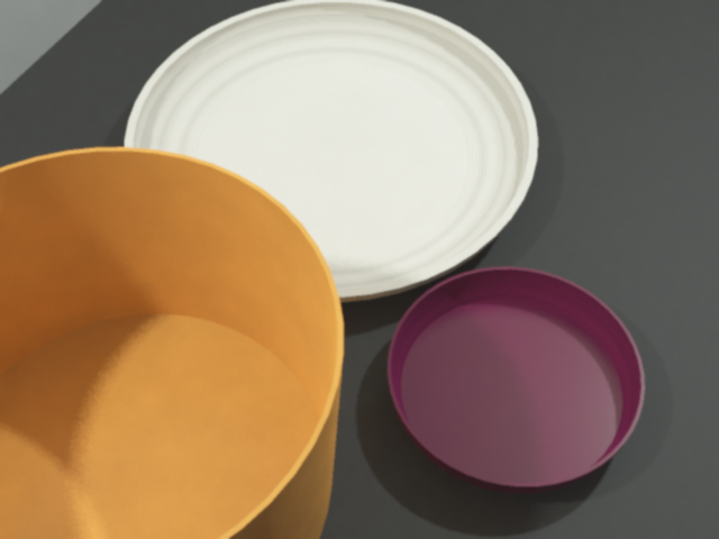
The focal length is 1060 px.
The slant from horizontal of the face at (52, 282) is 86°.
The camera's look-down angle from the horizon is 53°.
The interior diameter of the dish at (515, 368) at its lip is 12.4 cm.
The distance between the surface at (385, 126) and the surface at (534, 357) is 18.6 cm.
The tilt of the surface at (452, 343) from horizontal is 0°.
